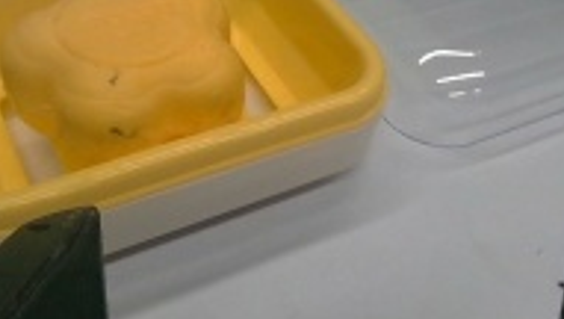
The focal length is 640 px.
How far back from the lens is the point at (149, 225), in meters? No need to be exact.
0.17 meters.

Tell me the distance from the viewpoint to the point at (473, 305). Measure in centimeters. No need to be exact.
18 centimeters.

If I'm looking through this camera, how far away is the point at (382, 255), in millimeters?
186 millimeters.

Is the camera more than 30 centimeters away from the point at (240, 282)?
No.

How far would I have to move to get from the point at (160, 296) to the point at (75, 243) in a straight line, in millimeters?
91 millimeters.

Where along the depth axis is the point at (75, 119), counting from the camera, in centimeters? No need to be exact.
15 centimeters.

